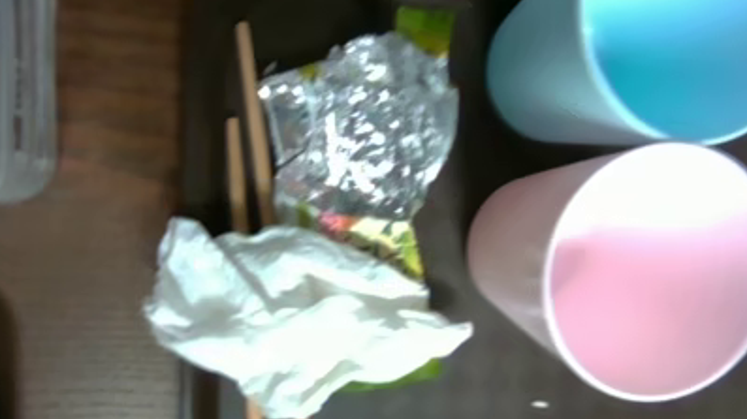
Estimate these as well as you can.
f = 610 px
the white napkin seen at [283, 310] longest visible dimension - 9.8 centimeters
Distance (the light blue cup seen at [655, 44], the white napkin seen at [283, 310]) - 16.7 centimeters
the white napkin seen at [283, 310] distance from viewpoint - 20.9 centimeters
the white napkin seen at [283, 310] breadth - 6.4 centimeters
